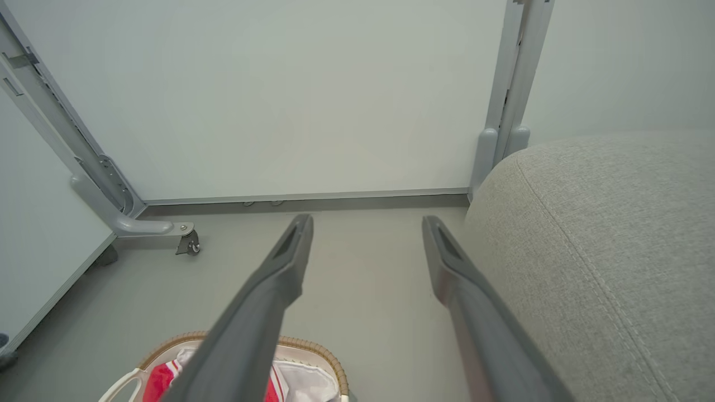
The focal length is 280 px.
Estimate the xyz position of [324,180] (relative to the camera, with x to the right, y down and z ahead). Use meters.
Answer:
(-0.092, -0.110, 0.743)

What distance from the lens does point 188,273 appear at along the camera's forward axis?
71.3 centimetres

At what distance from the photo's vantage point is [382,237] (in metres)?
0.739

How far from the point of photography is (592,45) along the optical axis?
1.615 ft

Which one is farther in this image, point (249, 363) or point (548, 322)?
point (548, 322)

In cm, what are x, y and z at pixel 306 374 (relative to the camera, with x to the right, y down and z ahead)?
(-7.9, 23.1, 40.6)

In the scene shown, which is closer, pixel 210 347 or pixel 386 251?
pixel 210 347

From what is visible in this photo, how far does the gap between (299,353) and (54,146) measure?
73.7 centimetres

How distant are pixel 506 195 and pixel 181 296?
2.390 ft

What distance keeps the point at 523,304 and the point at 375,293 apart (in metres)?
0.382

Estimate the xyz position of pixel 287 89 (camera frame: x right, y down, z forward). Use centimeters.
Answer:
(-15.5, -28.5, 59.1)

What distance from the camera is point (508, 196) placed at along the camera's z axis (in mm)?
325

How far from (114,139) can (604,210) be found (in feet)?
3.314

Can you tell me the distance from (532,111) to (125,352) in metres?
1.014

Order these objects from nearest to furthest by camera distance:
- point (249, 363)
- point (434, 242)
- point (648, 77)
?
point (249, 363) → point (434, 242) → point (648, 77)

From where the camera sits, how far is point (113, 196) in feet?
2.528

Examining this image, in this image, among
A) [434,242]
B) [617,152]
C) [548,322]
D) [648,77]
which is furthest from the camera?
[648,77]

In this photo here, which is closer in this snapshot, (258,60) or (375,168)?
(258,60)

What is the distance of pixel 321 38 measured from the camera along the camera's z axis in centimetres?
52.3

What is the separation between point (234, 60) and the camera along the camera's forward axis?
1.835 feet

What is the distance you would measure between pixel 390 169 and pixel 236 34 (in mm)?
435

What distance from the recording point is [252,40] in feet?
1.744

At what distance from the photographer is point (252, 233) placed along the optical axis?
0.806 m
